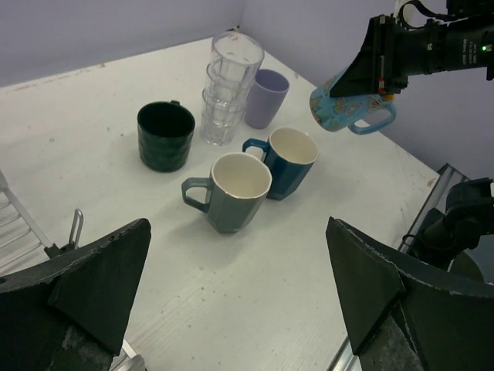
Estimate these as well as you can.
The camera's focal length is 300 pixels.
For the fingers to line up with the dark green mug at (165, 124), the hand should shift 14 centimetres left.
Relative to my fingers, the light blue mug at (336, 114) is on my right.
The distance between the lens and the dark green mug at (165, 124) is 52 centimetres.
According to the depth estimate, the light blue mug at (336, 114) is 49 centimetres from the camera.
